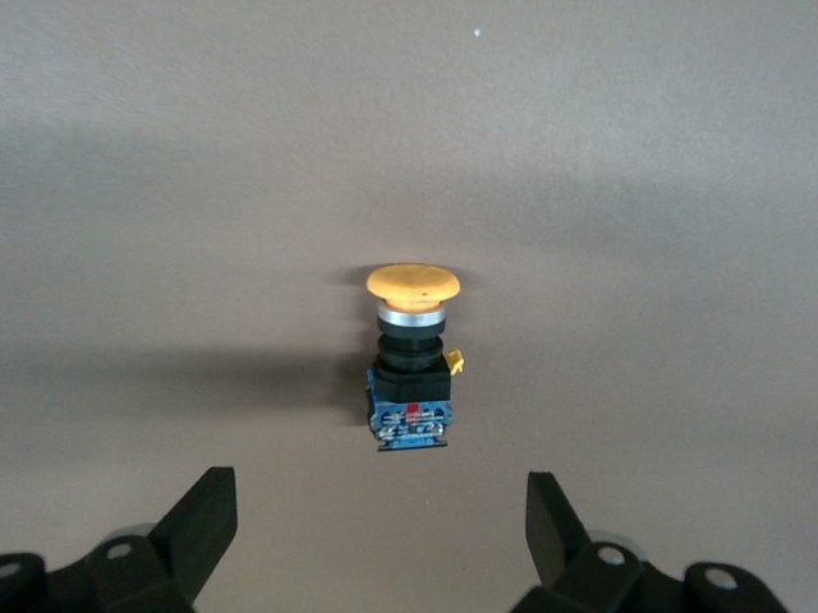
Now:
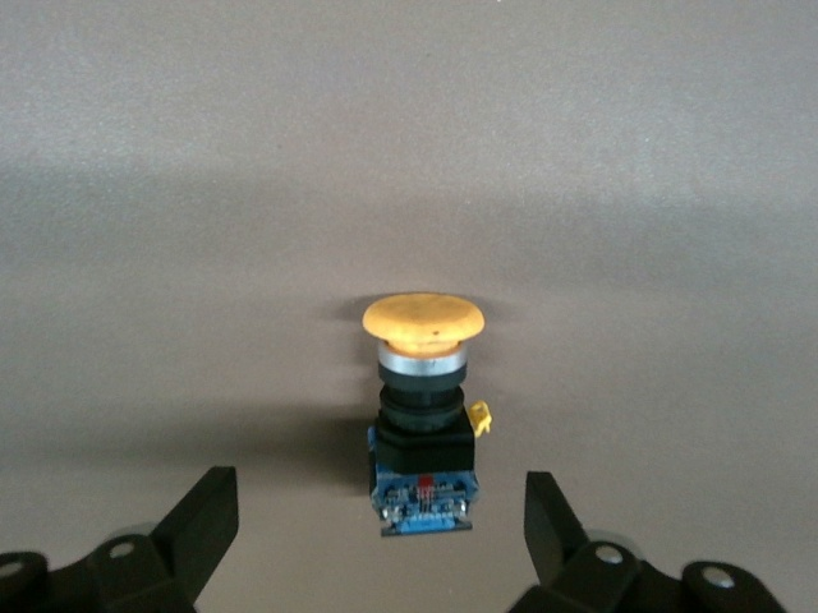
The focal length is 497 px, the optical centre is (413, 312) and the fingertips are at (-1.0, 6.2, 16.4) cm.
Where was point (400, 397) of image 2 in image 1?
[395, 343]
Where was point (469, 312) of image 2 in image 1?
[449, 279]
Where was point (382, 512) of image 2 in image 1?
[378, 433]
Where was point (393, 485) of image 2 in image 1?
[388, 411]
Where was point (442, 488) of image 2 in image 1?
[426, 414]
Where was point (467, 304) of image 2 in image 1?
[447, 273]
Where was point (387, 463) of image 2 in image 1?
[384, 395]
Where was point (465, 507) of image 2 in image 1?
[442, 429]
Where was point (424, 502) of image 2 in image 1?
[412, 424]
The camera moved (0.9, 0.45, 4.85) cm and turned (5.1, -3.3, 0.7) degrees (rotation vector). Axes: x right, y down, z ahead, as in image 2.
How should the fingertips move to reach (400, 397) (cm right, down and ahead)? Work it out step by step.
Match in image 1: (395, 343)
Lens distortion: small
With the camera's turn undone = (395, 343) rotated by (-5.1, 3.3, -0.7) degrees = (424, 388)
Parallax in x = 424 - 400 = 24 px
Pixels from centre = 424 - 413 = 11 px
Depth = (focal length * move right - pixels from centre * move ahead) / parallax = (497 * 0.9 - 11 * 4.85) / 24 = (447.3 - 53.35) / 24 = 393.95 / 24 = 16.4 cm
Right of the camera = (x - centre x) * depth / focal length = (400 - 413) * 16.4 / 497 = -0.4 cm
Down from the camera = (y - centre y) * depth / focal length = (397 - 312) * 16.4 / 497 = 2.8 cm
From the fingertips = (right, down, depth) - fingertips = (-0.4, 2.8, 16.4) - (-1.0, 6.2, 16.4) = (0.6, -3.4, 0.0) cm
Between the fingers? no
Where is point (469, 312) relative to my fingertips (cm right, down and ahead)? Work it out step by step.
Match in image 1: (449, 279)
Lens distortion: small
With the camera's turn undone = (449, 279) rotated by (-5.1, 3.3, -0.7) degrees = (478, 323)
Parallax in y = 323 - 312 = 11 px
Pixels from centre = 323 - 312 = 11 px
Depth = (focal length * move down - pixels from centre * move ahead) / parallax = (497 * 0.45 - 11 * 4.85) / 11 = (223.65 - 53.35) / 11 = 170.3 / 11 = 15.5 cm
Right of the camera = (x - centre x) * depth / focal length = (469 - 413) * 15.5 / 497 = 1.7 cm
Down from the camera = (y - centre y) * depth / focal length = (312 - 312) * 15.5 / 497 = 0.0 cm
From the fingertips = (right, down, depth) - fingertips = (1.7, 0.0, 15.5) - (-1.0, 6.2, 16.4) = (2.7, -6.2, -0.9) cm
Between the fingers? no
